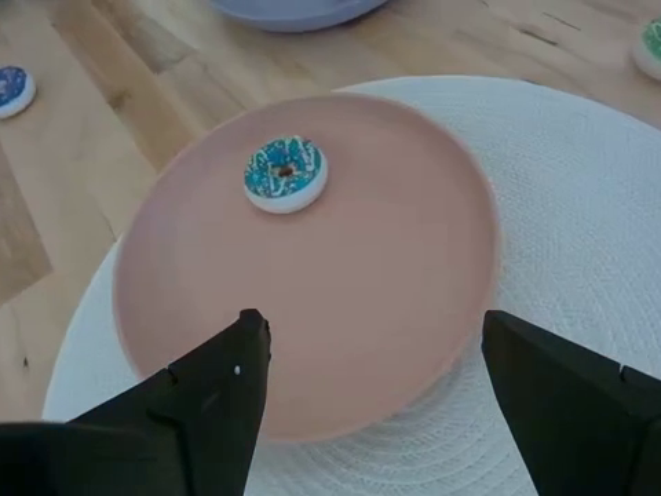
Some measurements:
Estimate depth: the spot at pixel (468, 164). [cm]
The spot at pixel (468, 164) sits about 22.1 cm away.
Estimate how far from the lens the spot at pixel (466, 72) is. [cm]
Roughly 29.2 cm from the viewpoint.
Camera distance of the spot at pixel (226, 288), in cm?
Around 23.9 cm.
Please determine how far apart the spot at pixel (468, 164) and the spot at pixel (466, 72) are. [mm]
~104 mm
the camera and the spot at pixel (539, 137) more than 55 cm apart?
No
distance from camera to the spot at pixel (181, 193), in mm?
The camera is 263 mm from the spot at pixel (181, 193).
